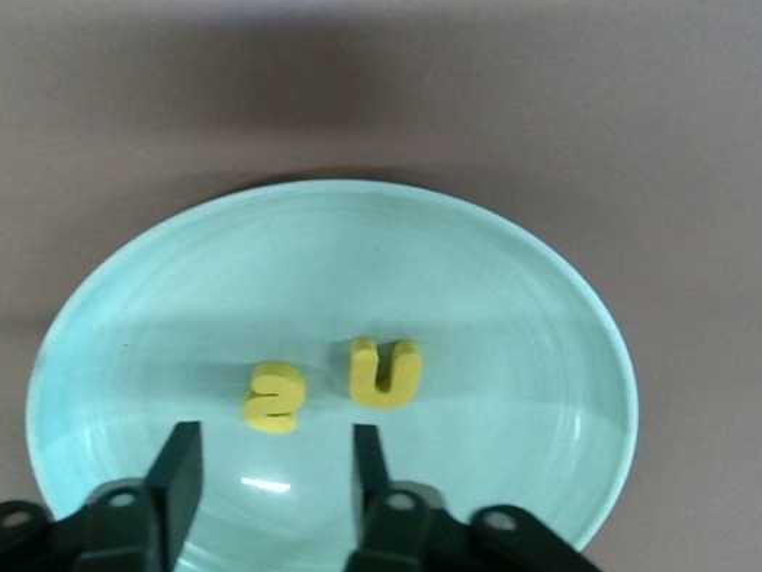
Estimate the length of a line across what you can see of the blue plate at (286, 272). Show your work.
Real span ≈ 18.4 cm
Edges: (30, 445), (616, 328)
Apparent span = √((616 − 30)² + (445 − 328)²) = 598 px
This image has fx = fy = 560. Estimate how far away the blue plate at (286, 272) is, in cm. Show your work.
Depth = focal length × real span / apparent span = 560 × 18.4 / 598 = 17.2 cm
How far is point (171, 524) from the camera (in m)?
0.124
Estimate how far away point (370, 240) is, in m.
0.174
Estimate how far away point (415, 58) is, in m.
0.157
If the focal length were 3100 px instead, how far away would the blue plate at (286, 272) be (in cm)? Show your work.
Depth = focal length × real span / apparent span = 3100 × 18.4 / 598 = 95.4 cm
